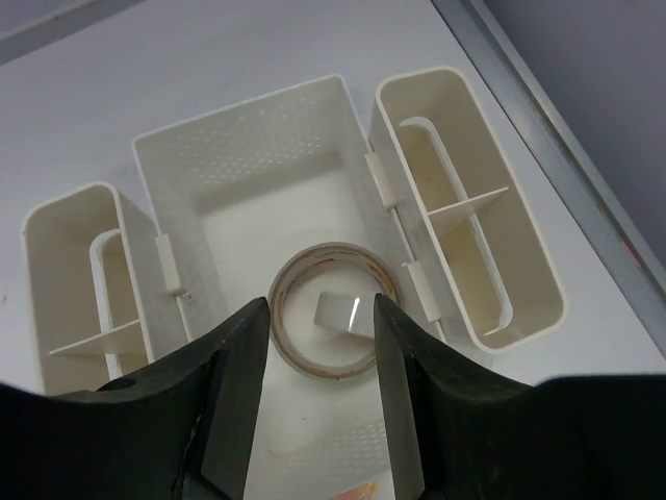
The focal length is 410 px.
Question: What's the distance to the spot at (288, 215) from the camera position? Measure in centimetres. Round it. Don't use digits.
Answer: Thirty-one centimetres.

Question: What's the distance to the spot at (532, 130) from the camera position? Measure in centimetres. Round it. Don't use digits.
Answer: Thirty-four centimetres.

Question: What's the distance to the spot at (117, 36) from the camera position? Measure in centimetres. Round it. Don't use digits.
Answer: Thirty-four centimetres.

Question: What's the distance to the spot at (586, 183) from the camera position? Measure in centimetres. Round it. Don't use digits.
Answer: Thirty-three centimetres.

Question: What's the distance to the spot at (75, 275) from the camera position? Measure in centimetres. Round it. Don't use digits.
Answer: Nineteen centimetres.

Question: What's the distance to the spot at (187, 464) from the camera position? Measure in centimetres. Round it. Don't use digits.
Answer: Seven centimetres.

Question: Please determine how far apart the spot at (117, 36) and the spot at (75, 275) are. Measure in centimetres. Round it. Don't use digits.
Answer: Twenty-five centimetres.

